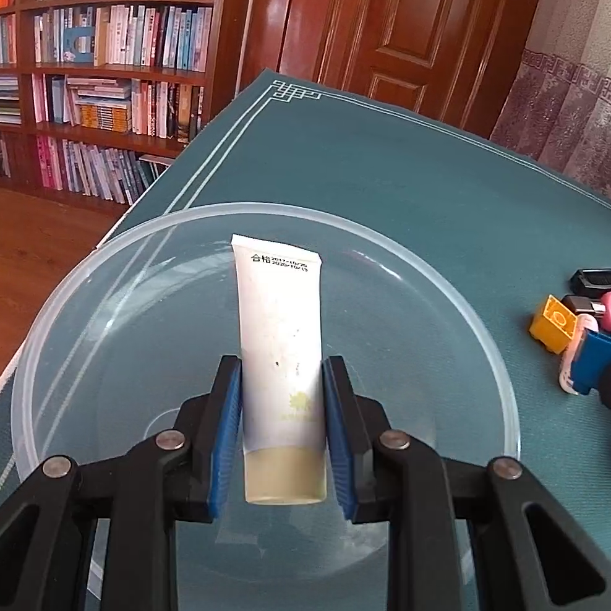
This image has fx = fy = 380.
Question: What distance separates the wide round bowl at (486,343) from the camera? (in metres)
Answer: Roughly 0.18 metres

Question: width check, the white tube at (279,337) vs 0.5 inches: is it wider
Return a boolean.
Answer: True

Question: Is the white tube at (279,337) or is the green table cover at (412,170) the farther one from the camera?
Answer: The green table cover

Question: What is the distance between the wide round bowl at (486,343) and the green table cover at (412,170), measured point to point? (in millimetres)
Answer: Roughly 253 millimetres

